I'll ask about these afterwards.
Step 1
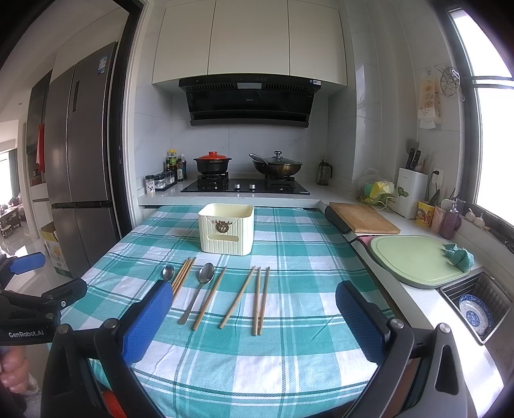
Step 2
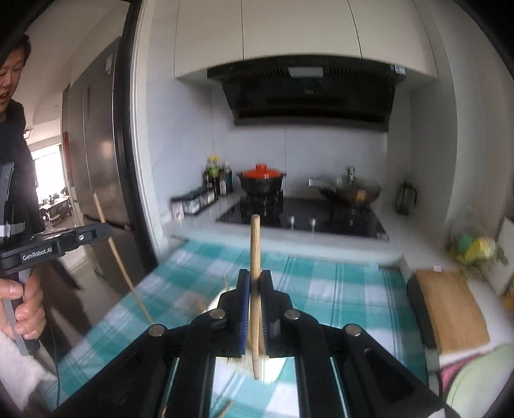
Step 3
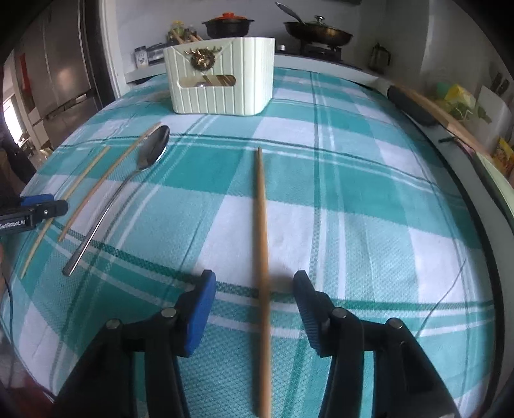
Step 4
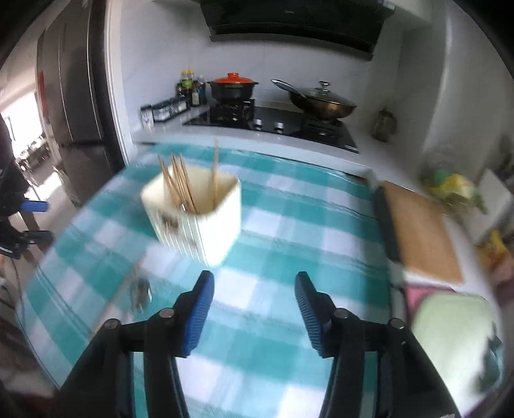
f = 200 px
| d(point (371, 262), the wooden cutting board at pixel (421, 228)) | 16.6 centimetres |
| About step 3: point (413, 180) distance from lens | 19.1 centimetres |
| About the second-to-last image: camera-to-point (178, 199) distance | 16.6 centimetres |
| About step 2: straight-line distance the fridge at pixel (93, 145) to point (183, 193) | 64.3 centimetres |
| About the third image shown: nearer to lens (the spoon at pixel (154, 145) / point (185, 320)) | point (185, 320) |
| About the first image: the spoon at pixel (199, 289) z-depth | 44.5 centimetres |
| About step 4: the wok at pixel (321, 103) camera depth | 63.7 centimetres |
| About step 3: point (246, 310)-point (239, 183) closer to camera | point (246, 310) |
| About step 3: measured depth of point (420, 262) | 12.6 centimetres |
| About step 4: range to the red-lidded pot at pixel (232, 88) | 74.0 centimetres |
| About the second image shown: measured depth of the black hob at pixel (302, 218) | 86.3 centimetres |
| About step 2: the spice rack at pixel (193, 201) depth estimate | 94.4 centimetres |
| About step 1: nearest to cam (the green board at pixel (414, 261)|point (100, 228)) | the green board at pixel (414, 261) |
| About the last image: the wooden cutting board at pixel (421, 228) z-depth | 35.3 centimetres |
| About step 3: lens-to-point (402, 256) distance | 13.1 centimetres |
